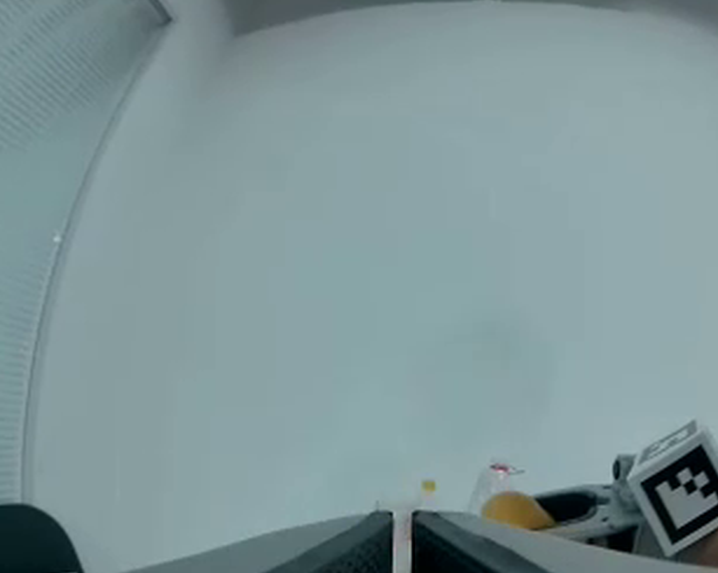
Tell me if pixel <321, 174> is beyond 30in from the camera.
Yes.
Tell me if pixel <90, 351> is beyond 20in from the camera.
Yes.
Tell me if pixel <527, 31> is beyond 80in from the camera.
No.
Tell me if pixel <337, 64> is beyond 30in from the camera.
Yes.
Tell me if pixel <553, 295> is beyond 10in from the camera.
Yes.
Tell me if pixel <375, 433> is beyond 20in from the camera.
Yes.
